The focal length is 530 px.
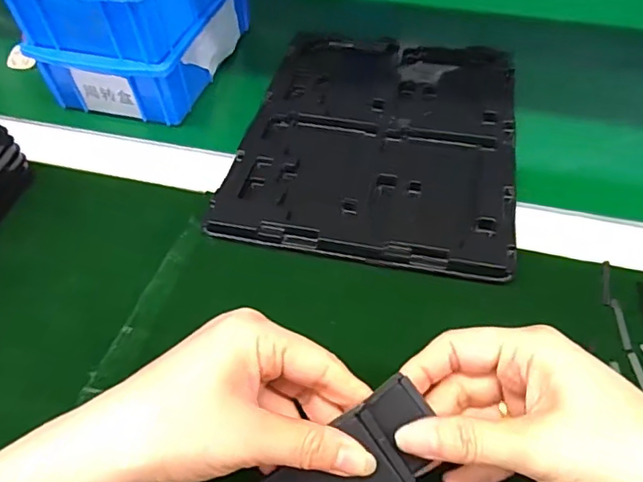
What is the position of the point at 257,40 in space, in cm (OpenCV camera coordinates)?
(-6.6, -21.1, 55.4)

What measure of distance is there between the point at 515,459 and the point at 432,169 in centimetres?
24.6

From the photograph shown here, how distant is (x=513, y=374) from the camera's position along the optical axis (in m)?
0.228

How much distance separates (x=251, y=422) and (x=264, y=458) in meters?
0.016

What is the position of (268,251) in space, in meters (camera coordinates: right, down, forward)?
(-0.037, 0.007, 0.371)

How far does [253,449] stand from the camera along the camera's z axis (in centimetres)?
21.5

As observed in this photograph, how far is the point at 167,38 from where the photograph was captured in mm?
418

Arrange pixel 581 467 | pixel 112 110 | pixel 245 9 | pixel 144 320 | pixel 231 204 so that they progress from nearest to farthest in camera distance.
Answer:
1. pixel 581 467
2. pixel 144 320
3. pixel 231 204
4. pixel 112 110
5. pixel 245 9

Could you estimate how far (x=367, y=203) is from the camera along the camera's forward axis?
388 mm

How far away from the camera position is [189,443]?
0.203 meters

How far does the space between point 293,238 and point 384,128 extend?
139 mm

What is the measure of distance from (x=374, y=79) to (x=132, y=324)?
0.301 m

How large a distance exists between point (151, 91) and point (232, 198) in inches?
4.99

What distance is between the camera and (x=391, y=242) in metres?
0.365

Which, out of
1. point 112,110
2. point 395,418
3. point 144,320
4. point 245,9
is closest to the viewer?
point 395,418

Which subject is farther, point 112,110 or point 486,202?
point 112,110

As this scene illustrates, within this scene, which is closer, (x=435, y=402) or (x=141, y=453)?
(x=141, y=453)

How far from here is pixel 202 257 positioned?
37.8 cm

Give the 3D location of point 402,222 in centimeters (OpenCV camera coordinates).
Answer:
(5.8, -1.4, 37.4)

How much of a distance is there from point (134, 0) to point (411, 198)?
0.243m

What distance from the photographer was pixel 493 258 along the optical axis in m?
0.350

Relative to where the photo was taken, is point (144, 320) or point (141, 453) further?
point (144, 320)

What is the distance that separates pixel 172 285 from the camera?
0.364m
